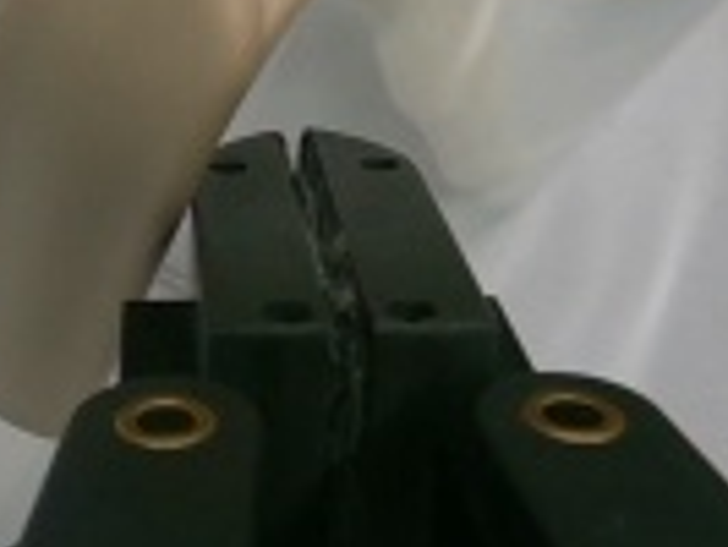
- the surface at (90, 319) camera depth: 12 cm
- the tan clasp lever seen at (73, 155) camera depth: 10 cm
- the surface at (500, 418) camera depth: 8 cm
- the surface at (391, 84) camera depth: 19 cm
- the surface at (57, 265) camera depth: 11 cm
